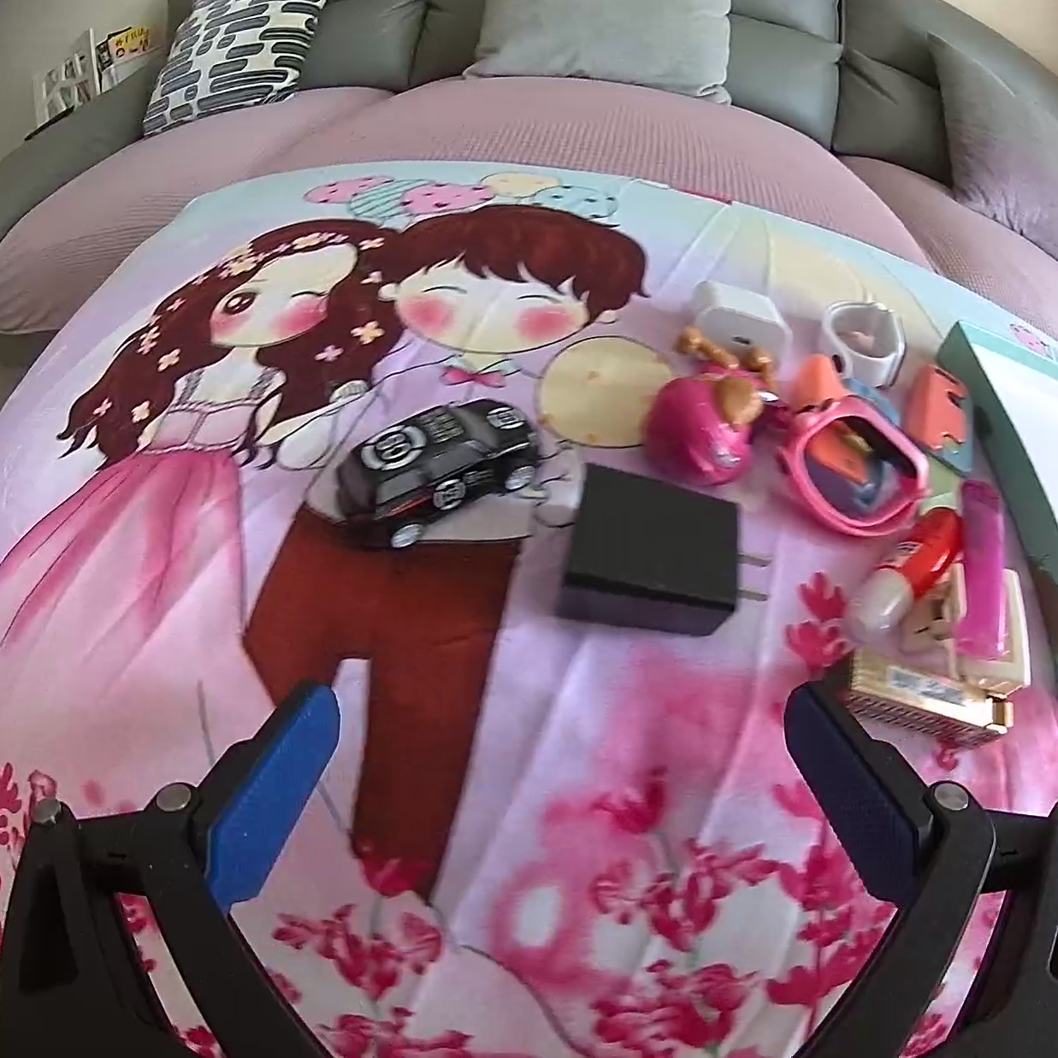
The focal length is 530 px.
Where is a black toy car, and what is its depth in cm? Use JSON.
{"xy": [422, 469], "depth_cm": 15.7}
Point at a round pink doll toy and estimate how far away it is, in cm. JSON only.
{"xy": [701, 418], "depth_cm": 16.7}
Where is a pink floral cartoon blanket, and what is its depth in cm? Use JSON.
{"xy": [564, 836], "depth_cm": 12.8}
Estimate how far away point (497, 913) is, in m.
0.114
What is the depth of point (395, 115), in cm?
45.7
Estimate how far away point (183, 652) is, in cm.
13.7
